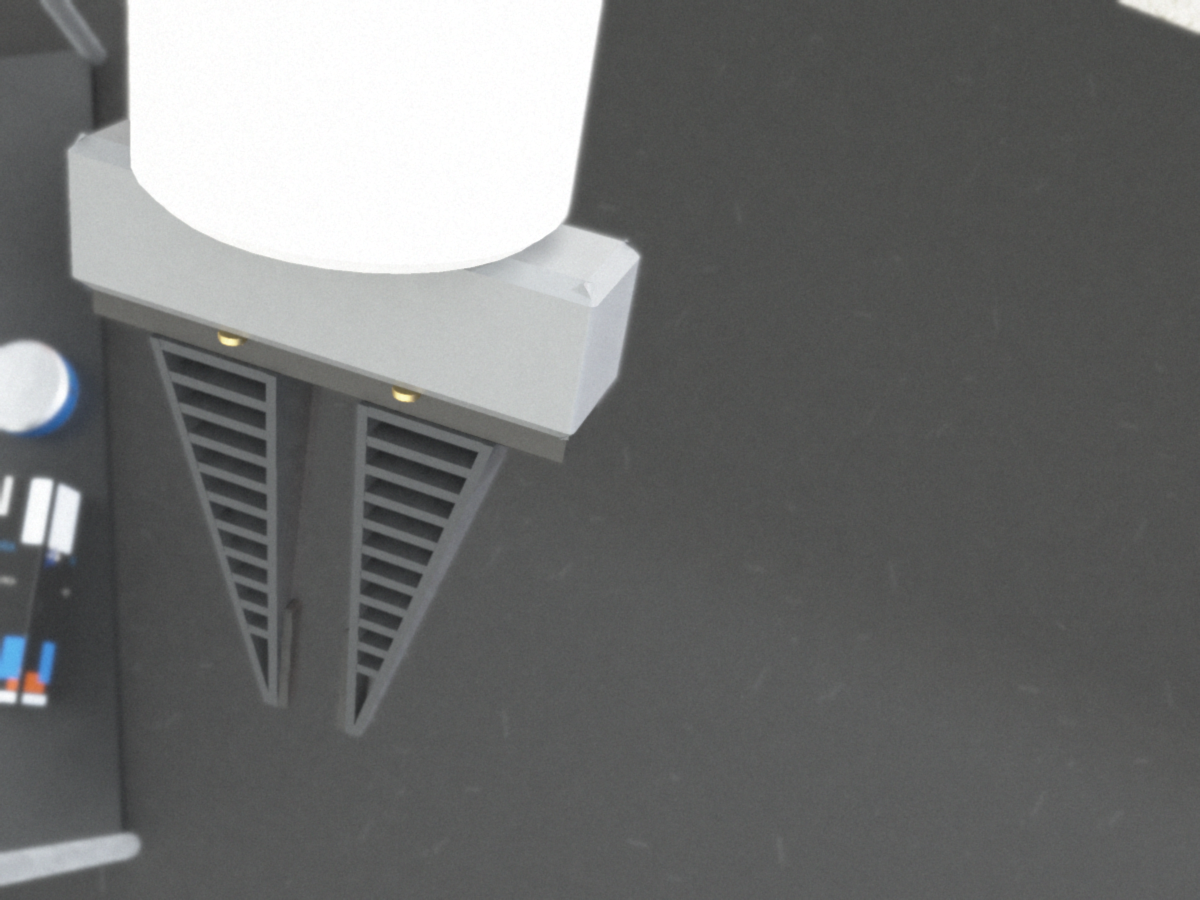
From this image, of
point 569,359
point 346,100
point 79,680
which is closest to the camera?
point 346,100

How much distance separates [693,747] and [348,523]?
0.376 metres

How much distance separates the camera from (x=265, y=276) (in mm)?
236

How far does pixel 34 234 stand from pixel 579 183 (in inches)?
20.70

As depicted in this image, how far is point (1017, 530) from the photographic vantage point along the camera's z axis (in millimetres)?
1291

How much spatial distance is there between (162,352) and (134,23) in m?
0.067

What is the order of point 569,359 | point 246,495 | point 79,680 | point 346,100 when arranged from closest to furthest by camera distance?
point 346,100 → point 569,359 → point 246,495 → point 79,680

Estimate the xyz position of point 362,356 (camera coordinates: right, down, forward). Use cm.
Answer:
(-4.0, -1.6, 23.7)

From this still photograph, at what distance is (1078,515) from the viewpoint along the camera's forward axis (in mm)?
1294

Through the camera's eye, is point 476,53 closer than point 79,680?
Yes

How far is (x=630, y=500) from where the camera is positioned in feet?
4.262

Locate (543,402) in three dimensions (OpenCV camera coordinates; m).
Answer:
(-0.009, -0.008, 0.230)

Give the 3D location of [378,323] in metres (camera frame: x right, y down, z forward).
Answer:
(-0.037, -0.021, 0.233)

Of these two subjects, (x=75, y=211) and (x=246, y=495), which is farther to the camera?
(x=246, y=495)

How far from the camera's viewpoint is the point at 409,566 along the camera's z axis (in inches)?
10.36

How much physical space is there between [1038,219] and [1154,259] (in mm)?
116

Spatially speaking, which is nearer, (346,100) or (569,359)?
(346,100)

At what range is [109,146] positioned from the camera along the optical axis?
0.237m

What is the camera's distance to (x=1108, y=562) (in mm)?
1284

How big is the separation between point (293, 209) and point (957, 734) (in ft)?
3.769

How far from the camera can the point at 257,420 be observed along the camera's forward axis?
0.852ft

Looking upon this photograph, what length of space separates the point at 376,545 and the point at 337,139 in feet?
0.304

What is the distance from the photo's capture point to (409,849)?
123.3 cm
